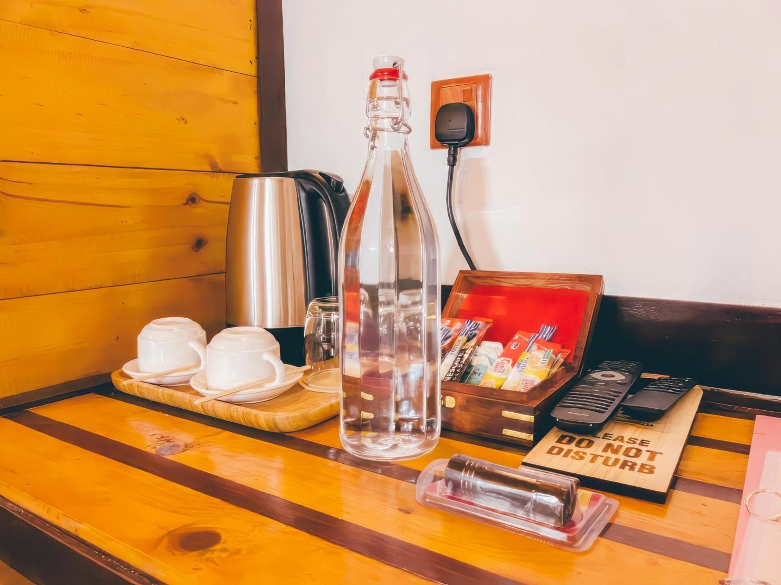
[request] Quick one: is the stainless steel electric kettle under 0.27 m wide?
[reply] Yep
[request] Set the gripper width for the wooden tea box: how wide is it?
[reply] Maybe 0.189 m.
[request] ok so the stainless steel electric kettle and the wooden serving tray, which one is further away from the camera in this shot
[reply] That's the stainless steel electric kettle.
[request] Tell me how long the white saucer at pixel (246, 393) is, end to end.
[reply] 0.106 m.
